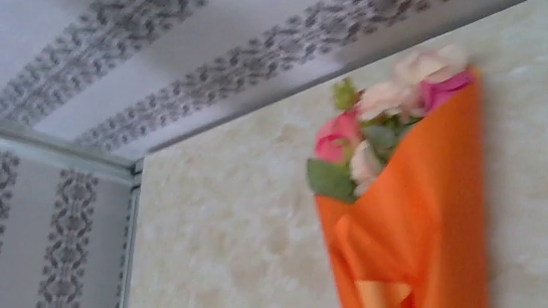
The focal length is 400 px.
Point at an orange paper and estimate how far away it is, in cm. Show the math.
Pixel: (405, 245)
Edge pixels: (326, 239), (484, 233)
Size in pixels = sqrt((484 - 326)^2 + (239 - 233)^2) = 158 px
Actual size: about 14.3 cm
Depth = focal length * actual size / size in pixels = 400 * 14.3 / 158 = 36.2 cm
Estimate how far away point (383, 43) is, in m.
0.451
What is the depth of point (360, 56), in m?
0.476
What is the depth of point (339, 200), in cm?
40.1
